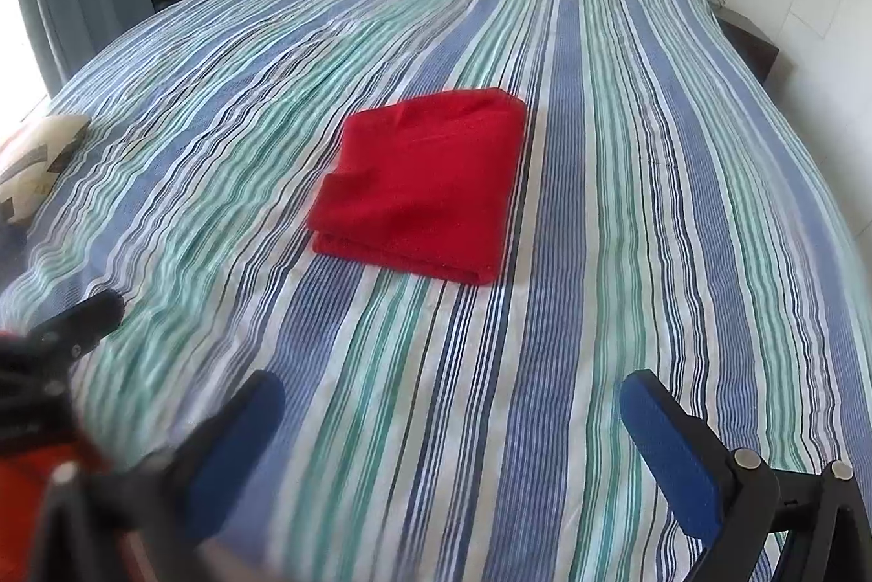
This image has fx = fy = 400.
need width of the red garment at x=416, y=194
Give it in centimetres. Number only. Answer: 18.4
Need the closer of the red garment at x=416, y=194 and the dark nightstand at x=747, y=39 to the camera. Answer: red garment
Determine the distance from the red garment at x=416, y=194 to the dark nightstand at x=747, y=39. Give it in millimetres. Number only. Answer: 1728
